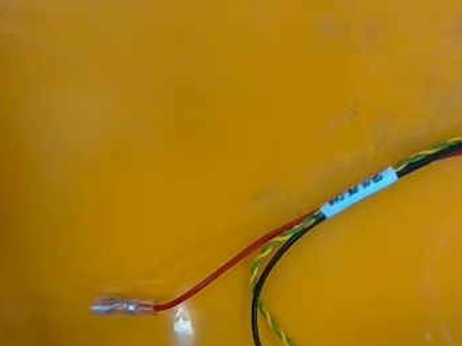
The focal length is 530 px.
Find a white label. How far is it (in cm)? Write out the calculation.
Position in the image: (386, 178)
Edge pixels: (322, 213), (396, 172)
Apparent size = √((396 - 322)² + (213 - 172)²) = 85 px
Actual size ≈ 2.4 cm
Distance = focal length × actual size / apparent size = 530 × 2.4 / 85 = 15.0 cm
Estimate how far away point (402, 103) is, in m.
0.14
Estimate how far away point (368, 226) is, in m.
0.16
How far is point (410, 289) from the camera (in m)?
0.17
